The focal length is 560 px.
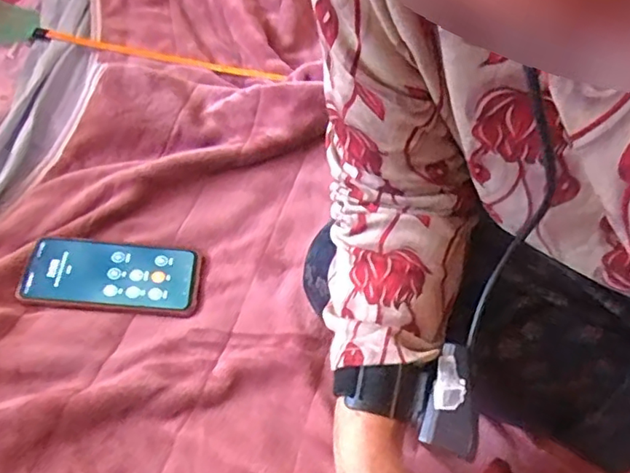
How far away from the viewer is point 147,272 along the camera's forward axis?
54.7 cm

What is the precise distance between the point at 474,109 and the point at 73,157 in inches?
19.22

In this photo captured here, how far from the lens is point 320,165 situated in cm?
67.5

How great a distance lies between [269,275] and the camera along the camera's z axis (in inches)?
22.22

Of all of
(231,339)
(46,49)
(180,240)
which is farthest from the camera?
(46,49)

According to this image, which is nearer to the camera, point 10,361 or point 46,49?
point 10,361

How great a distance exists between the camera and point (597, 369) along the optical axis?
0.43 metres

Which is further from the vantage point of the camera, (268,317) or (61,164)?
(61,164)

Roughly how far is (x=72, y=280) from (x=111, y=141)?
18.5 centimetres

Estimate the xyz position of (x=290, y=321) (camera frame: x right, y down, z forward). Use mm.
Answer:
(-24, 80, 524)

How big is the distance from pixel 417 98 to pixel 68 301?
38.3 cm

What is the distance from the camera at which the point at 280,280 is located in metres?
0.56

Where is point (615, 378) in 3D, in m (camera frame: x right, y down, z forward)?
(0.223, 0.106, 0.427)

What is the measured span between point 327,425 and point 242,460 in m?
0.07

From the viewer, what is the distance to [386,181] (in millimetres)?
367

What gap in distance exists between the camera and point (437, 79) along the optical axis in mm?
289

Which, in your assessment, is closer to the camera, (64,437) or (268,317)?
(64,437)

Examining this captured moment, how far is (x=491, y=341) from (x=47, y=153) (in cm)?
51.0

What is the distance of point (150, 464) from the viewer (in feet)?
1.42

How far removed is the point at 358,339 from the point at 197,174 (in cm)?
34.8

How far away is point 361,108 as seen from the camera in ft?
1.04

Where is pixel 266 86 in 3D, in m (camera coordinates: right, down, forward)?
(-0.061, -0.187, 0.705)

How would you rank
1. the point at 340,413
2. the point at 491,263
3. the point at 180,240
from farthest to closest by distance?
the point at 180,240, the point at 491,263, the point at 340,413
